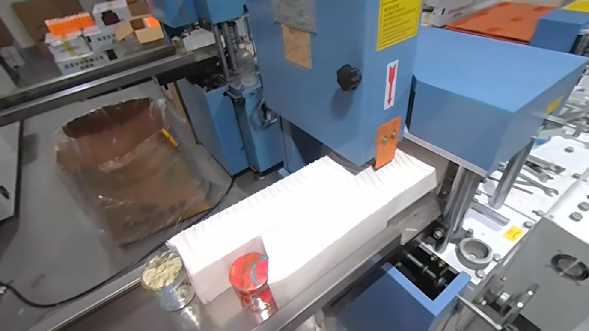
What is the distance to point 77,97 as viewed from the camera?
1.305 metres

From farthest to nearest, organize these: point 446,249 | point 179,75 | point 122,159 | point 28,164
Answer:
point 28,164, point 179,75, point 122,159, point 446,249

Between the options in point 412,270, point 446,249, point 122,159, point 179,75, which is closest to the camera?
point 446,249

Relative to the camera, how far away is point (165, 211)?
5.536 ft

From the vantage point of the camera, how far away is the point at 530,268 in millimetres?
966

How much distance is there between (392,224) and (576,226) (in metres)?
0.612

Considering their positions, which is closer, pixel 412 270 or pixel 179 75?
pixel 412 270

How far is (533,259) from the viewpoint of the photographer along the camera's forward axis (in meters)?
0.952

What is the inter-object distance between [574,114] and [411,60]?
0.967 metres

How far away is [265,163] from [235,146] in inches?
9.38

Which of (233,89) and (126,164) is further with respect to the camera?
(233,89)

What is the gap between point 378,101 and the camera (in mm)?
591

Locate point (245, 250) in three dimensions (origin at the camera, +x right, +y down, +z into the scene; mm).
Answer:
(-102, 175, 610)

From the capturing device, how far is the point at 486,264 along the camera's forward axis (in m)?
0.753

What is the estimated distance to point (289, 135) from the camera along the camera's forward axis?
0.963m

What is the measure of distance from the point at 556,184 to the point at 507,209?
22.1 centimetres

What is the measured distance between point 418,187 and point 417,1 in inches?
15.56

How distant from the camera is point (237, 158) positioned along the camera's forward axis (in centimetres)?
208.3

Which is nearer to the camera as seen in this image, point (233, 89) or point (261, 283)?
point (261, 283)

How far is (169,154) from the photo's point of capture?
1571mm

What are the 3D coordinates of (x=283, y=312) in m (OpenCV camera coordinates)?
(-0.022, 0.282, 0.566)

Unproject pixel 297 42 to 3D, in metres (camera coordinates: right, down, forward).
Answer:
(0.007, -0.261, 0.628)

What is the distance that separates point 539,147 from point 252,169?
1.566 m
